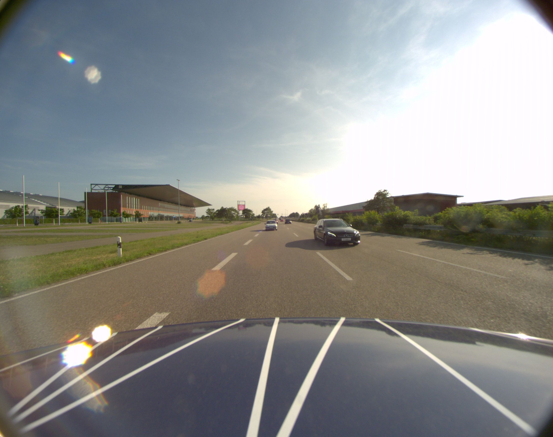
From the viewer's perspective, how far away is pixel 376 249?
31.6ft

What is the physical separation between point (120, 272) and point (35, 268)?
14.8ft

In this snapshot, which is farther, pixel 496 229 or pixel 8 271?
pixel 496 229

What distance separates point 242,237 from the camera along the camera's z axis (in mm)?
18688

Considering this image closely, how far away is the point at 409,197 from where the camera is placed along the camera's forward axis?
2812 inches

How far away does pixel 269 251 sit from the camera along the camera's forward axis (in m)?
10.2

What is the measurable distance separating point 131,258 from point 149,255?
74 centimetres

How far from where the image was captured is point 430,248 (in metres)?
9.39

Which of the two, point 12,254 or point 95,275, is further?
point 12,254

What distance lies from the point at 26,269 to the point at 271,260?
974 cm

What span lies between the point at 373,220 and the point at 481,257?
45.4 feet

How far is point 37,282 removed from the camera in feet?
19.1

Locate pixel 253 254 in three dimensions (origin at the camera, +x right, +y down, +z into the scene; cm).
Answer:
(-117, 163, 939)

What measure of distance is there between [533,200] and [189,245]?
80.8 metres

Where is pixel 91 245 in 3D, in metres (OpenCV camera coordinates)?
(-18.38, 2.46, 19.17)

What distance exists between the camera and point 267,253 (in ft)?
30.9

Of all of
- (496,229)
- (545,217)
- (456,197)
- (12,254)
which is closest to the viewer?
(545,217)

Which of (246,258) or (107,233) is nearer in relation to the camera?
(246,258)

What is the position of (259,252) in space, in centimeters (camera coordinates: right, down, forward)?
(-95, 161, 996)

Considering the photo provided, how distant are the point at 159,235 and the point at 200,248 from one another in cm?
2385

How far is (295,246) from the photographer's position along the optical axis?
11.4 m

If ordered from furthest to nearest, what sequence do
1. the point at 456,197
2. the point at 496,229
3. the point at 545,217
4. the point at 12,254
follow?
the point at 456,197 > the point at 12,254 > the point at 496,229 > the point at 545,217

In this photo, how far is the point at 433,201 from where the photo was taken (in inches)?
3075
